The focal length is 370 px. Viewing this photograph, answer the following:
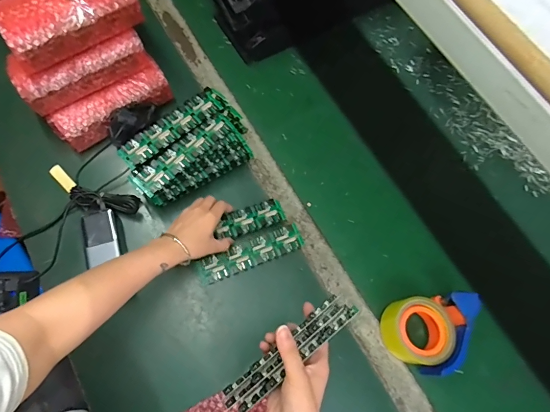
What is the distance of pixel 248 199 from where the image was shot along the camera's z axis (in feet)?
2.121

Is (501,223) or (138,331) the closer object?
(138,331)

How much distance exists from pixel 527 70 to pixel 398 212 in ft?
1.532

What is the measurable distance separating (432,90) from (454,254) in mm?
338

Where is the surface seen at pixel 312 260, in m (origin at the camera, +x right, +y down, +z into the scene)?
(0.062, 0.092, 0.632)

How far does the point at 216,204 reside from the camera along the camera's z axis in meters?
0.580

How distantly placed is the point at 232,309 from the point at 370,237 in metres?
0.274

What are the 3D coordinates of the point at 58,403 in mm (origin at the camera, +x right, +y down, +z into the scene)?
(-312, 285, 500)

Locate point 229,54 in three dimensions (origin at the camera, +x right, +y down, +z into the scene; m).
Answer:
(-0.096, -0.317, 0.759)

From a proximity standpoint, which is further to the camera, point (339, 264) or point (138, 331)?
point (339, 264)

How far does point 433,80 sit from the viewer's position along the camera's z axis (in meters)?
0.800

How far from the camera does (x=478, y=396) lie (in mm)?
609

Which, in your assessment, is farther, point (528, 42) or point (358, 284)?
point (358, 284)

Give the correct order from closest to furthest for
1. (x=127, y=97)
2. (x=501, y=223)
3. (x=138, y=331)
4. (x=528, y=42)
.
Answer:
(x=528, y=42) → (x=138, y=331) → (x=127, y=97) → (x=501, y=223)

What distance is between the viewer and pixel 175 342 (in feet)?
1.829

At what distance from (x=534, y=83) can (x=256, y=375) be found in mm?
368

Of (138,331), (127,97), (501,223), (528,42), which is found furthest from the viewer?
(501,223)

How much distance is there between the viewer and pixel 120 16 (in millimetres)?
550

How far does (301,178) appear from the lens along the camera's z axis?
2.263 ft

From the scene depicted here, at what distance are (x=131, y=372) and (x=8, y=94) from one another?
1.689 feet

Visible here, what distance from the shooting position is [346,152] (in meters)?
0.717

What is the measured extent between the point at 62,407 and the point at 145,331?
15.0cm

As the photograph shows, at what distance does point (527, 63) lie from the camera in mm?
235
